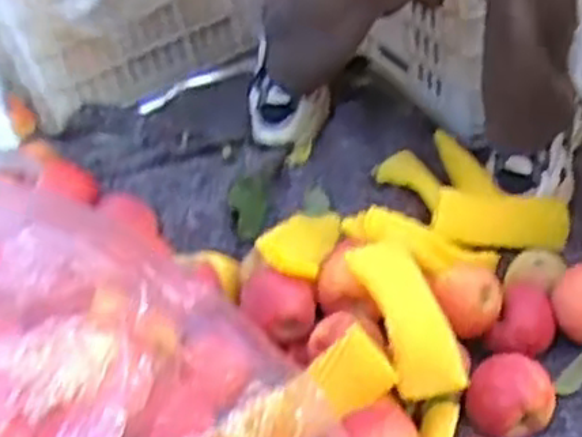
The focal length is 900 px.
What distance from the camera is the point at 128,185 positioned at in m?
1.170

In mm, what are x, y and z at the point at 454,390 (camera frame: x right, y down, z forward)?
(143, 150, 766)

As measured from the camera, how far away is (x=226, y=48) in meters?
1.441

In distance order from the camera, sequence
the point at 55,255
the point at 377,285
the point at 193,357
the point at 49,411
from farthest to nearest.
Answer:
the point at 377,285, the point at 193,357, the point at 55,255, the point at 49,411

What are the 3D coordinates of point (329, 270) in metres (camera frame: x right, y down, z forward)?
(0.038, 0.050, 0.857)

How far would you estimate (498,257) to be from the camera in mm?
959

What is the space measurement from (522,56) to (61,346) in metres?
0.627

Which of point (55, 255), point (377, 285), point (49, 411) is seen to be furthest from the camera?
point (377, 285)

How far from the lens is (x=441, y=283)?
33.30 inches

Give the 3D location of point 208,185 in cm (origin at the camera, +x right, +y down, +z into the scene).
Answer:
(-10.0, -3.8, 115.7)

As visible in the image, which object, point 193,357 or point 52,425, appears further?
point 193,357

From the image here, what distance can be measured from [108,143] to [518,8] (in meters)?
0.602

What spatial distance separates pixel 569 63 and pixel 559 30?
3.5cm

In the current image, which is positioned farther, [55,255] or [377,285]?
[377,285]

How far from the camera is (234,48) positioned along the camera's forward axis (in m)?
1.442

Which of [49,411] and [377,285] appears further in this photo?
[377,285]

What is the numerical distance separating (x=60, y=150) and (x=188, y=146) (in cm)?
17.2

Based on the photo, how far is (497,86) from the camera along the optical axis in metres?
1.013

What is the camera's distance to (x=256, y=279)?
2.780 ft

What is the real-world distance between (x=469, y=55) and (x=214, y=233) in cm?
39.9

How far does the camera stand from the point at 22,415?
0.489m

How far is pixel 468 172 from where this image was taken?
1022 mm

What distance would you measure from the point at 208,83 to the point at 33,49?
299mm
